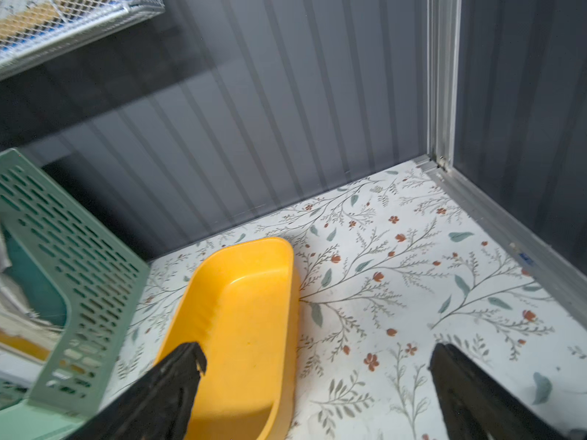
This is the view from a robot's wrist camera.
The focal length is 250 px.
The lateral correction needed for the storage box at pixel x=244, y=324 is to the left.
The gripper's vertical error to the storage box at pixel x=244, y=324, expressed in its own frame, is 21.0 centimetres down.
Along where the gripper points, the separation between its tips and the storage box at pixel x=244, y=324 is 19.7 centimetres.
